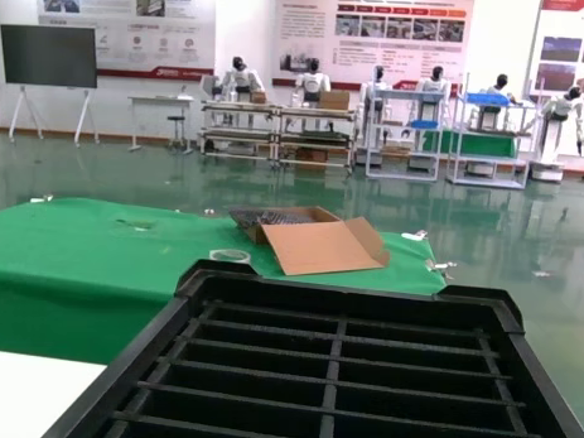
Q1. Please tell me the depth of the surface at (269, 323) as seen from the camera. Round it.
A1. 0.5 metres

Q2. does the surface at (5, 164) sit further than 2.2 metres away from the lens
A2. yes

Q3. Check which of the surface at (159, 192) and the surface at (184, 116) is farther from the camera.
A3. the surface at (184, 116)

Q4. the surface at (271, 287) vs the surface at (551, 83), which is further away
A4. the surface at (551, 83)

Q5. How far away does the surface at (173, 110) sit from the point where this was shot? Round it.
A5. 7.2 metres

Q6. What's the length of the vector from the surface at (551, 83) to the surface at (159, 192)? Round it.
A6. 5.0 metres

